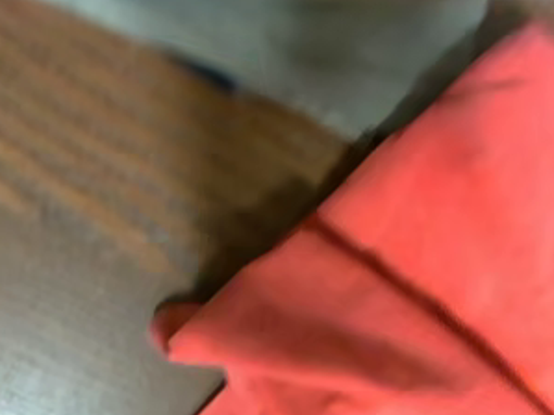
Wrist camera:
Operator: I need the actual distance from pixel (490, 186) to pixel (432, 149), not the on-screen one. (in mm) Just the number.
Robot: 26
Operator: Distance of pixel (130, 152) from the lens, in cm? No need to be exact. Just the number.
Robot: 22
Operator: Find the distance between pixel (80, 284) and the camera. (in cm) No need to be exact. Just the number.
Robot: 21
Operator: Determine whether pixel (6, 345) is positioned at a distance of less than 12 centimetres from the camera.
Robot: no
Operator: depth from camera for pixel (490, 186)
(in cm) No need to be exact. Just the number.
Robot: 22
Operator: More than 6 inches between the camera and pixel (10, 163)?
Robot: yes
